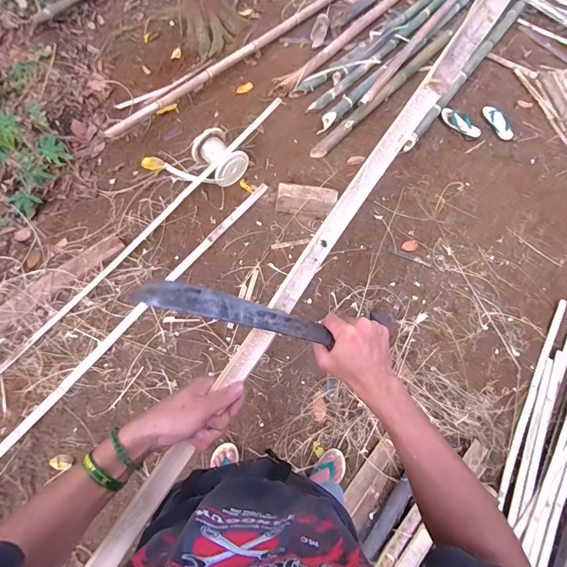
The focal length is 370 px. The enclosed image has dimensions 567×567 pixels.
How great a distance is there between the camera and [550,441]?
1469mm

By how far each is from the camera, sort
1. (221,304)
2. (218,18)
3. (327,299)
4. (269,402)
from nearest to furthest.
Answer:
(221,304) < (269,402) < (327,299) < (218,18)

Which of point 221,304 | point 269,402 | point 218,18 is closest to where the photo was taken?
point 221,304

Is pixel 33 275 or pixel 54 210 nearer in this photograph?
pixel 33 275

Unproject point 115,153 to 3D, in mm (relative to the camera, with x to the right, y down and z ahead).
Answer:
(-890, -692, 1960)

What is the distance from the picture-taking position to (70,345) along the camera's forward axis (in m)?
1.553

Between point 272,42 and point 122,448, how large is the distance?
238.9 centimetres

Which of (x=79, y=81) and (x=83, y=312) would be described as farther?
(x=79, y=81)

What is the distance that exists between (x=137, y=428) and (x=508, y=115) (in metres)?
2.508

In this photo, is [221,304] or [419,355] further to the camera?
[419,355]

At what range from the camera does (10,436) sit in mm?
1392

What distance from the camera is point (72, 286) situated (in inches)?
63.24

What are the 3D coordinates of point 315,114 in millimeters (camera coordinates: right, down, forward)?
(173, -920, 2013)

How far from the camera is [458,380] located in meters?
1.535

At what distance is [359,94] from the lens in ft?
6.444

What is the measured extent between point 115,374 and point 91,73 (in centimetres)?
182.7

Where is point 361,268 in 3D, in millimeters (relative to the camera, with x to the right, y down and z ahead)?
(364, -68, 1719)

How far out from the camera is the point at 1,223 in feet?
5.718

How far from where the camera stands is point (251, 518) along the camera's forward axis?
0.429m

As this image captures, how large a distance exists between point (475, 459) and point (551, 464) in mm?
326

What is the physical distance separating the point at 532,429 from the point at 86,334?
6.120ft

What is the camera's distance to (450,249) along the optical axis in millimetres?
1789

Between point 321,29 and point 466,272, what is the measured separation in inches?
65.95
